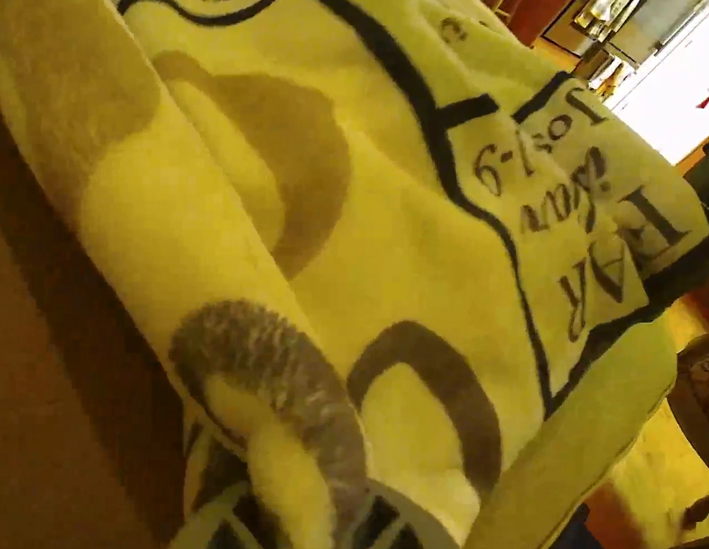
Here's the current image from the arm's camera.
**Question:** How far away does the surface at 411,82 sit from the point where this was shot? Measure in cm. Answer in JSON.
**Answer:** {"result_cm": 26.8}

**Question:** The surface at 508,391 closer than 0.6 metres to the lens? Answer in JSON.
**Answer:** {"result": true}

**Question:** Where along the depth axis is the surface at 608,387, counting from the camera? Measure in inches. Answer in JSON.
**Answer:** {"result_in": 17.6}

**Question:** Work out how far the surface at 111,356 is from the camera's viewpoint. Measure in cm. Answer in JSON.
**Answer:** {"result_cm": 16.9}

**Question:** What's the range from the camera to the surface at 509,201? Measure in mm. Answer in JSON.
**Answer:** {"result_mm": 292}

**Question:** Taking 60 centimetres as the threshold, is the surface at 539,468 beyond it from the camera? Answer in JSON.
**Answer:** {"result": false}

